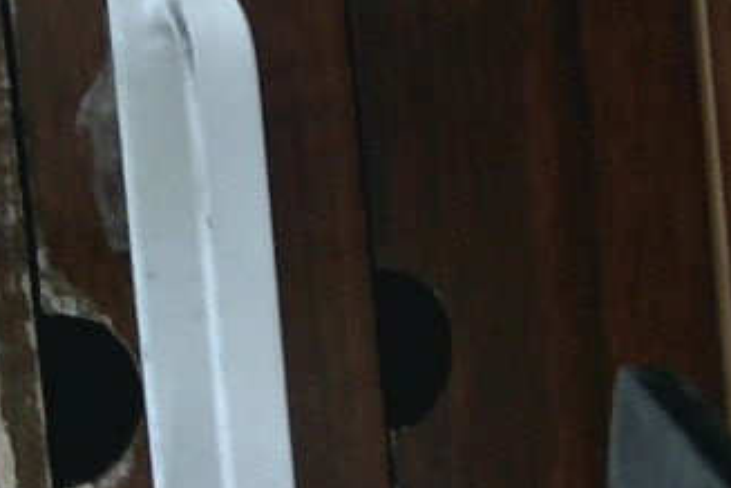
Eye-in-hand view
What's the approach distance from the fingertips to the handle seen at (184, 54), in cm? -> 5.7 centimetres
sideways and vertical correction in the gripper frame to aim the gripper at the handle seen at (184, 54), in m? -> left 0.020 metres, up 0.040 metres
